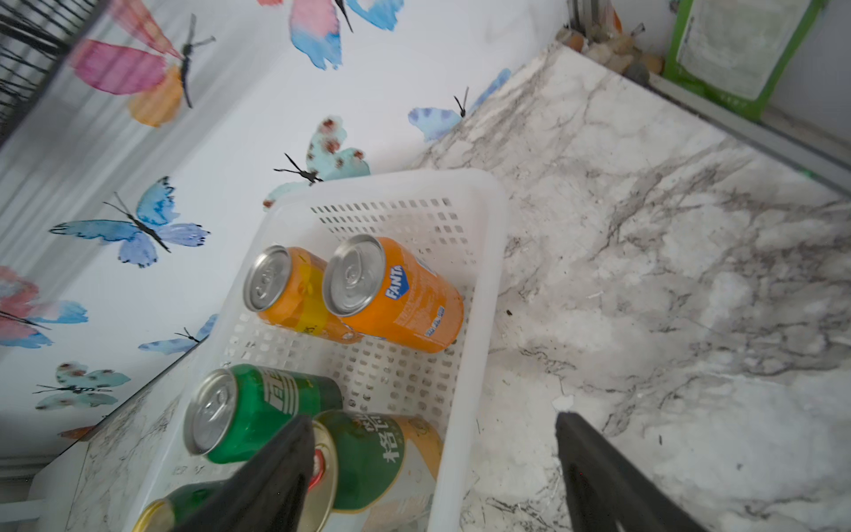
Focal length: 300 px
<question>If I want the fingers aimed exactly at the basket @ (439, 211), how do I shift them without going forward?</question>
<answer>Right: 0.7 centimetres, then up: 1.7 centimetres.</answer>
<question>Camera view: the bright green can @ (246, 400) left or right of the gripper?</question>
<answer>Left.</answer>
<question>Robot, is the orange can @ (388, 296) under 6 centimetres from your finger tips?</question>
<answer>Nope.</answer>
<question>How far does the hand have to reach forward to get level with the bright green can @ (246, 400)?</question>
<answer>About 8.8 centimetres.</answer>
